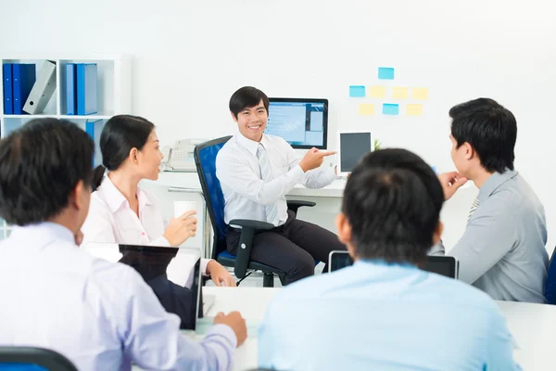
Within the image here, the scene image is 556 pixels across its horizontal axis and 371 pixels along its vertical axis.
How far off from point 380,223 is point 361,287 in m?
0.11

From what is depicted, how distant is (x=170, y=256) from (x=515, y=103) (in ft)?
10.5

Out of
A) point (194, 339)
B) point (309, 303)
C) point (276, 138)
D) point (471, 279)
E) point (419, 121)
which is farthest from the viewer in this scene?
point (419, 121)

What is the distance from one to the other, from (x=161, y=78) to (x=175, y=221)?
8.11 ft

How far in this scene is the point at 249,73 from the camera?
4457mm

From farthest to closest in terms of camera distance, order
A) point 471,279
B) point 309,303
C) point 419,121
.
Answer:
point 419,121 → point 471,279 → point 309,303

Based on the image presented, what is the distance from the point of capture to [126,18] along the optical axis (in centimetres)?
450

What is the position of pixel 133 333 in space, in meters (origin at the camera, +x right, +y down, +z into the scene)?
(-0.25, 0.25, 1.19)

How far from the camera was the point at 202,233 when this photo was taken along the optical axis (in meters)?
4.36

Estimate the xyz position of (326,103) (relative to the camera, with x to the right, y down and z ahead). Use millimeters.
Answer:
(303, -511, 4316)

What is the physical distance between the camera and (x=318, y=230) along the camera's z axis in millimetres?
3443

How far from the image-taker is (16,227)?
1244 millimetres

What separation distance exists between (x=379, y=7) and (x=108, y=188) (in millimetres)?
2640

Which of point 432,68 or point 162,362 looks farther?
point 432,68

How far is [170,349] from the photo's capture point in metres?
1.23

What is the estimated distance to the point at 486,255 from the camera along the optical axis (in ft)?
6.70

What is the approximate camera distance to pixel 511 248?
208 cm

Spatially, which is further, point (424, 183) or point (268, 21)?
point (268, 21)

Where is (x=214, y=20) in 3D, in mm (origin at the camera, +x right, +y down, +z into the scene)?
(-408, -1056, 4445)

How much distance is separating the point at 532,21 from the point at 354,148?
63.4 inches

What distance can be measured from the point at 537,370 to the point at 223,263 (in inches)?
72.9

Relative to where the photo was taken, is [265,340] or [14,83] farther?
[14,83]

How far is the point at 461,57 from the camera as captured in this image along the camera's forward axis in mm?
4309
